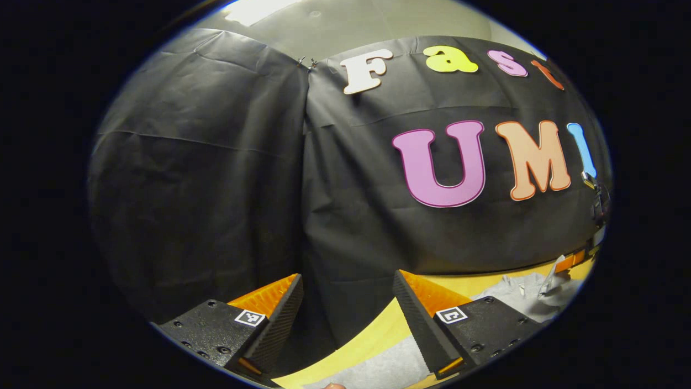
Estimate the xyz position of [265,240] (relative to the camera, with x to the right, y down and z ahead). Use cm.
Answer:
(-23.6, 15.3, 47.0)

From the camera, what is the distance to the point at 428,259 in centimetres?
58.9

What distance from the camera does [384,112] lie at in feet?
1.989

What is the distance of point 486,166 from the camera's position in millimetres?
445

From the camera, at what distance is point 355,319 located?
66.9 cm

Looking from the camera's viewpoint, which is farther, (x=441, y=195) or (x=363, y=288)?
(x=363, y=288)

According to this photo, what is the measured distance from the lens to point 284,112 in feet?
1.904

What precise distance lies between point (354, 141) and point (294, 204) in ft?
1.161

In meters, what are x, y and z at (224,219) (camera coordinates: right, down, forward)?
(-0.295, 0.067, 0.354)

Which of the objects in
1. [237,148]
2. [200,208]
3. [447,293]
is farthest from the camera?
[237,148]

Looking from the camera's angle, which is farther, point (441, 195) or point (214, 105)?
point (441, 195)

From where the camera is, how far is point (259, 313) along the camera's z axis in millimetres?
70

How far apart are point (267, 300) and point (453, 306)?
0.115 meters

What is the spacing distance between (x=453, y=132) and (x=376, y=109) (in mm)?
311

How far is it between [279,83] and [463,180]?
2.675 ft

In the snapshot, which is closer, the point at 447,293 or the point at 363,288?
the point at 447,293

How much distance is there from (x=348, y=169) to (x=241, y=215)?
0.428 meters

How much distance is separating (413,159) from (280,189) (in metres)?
0.468

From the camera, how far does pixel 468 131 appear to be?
45.1 centimetres

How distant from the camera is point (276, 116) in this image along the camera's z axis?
21.26 inches

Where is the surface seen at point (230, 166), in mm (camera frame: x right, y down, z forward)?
(-295, -84, 380)

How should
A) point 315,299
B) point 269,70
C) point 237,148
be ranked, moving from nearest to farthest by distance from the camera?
point 237,148, point 269,70, point 315,299

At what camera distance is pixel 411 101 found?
554 millimetres
